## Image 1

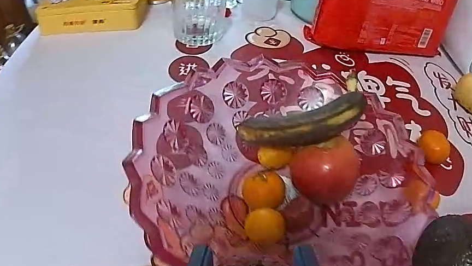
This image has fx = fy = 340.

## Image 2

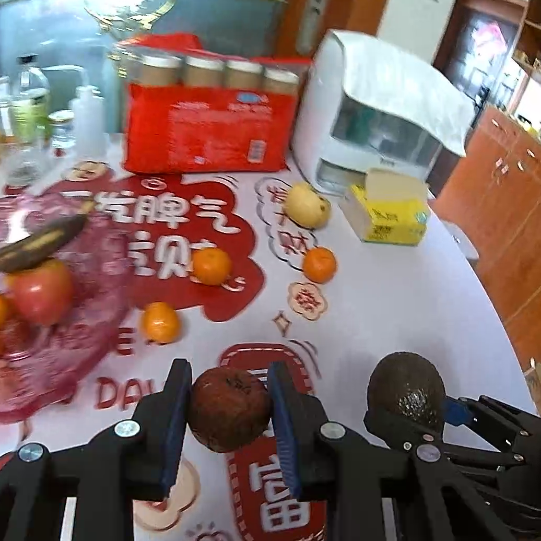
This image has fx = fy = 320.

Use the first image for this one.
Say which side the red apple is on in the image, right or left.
right

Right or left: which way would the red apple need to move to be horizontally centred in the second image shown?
right

